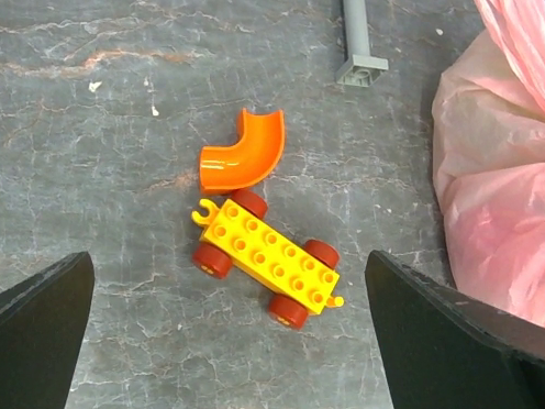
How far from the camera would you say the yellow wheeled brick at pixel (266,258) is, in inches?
12.7in
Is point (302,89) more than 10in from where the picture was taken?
yes
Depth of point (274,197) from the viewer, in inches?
14.4in
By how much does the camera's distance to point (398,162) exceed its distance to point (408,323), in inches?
11.6in
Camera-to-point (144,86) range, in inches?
13.9in
